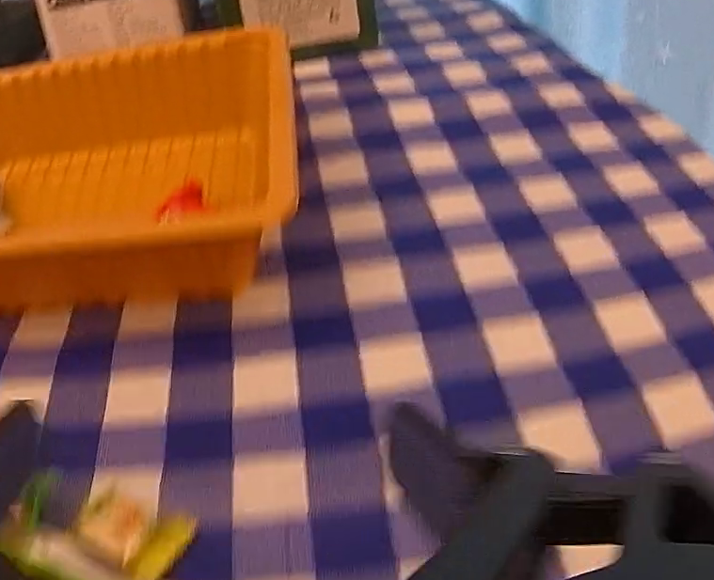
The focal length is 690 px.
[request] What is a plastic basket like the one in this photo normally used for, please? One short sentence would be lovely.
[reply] It is normally used for holding and organising small items.
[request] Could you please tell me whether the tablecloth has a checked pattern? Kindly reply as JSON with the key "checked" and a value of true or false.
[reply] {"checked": true}
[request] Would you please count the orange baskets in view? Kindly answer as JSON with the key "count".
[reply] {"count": 1}
[request] Depth reading at the green-yellow snack packet at (103, 540)?
[reply] 22.4 centimeters.
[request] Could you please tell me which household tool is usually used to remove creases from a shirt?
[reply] A clothes iron
